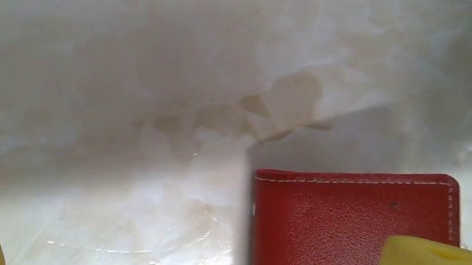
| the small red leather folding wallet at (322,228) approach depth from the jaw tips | 3.8 cm |
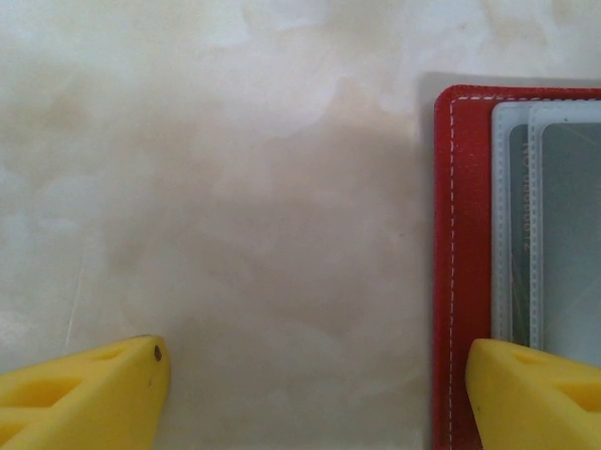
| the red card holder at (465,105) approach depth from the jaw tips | 2.6 cm |
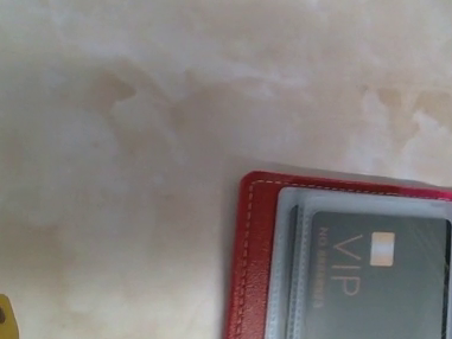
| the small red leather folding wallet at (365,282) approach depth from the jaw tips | 5.7 cm |
